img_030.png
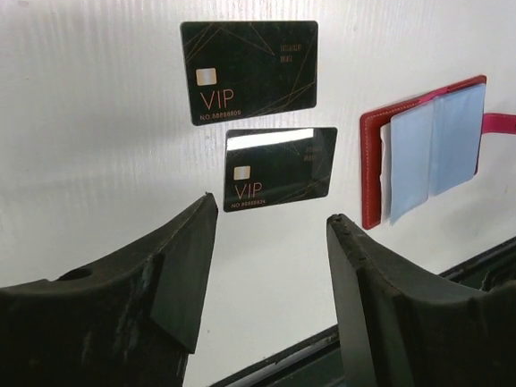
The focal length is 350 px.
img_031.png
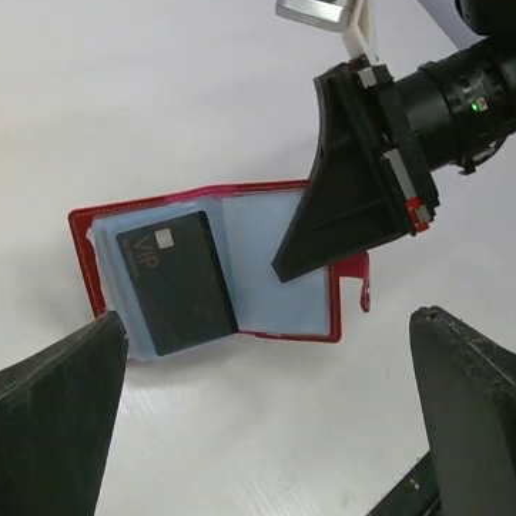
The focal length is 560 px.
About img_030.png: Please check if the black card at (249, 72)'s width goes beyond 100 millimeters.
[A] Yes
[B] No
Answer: B
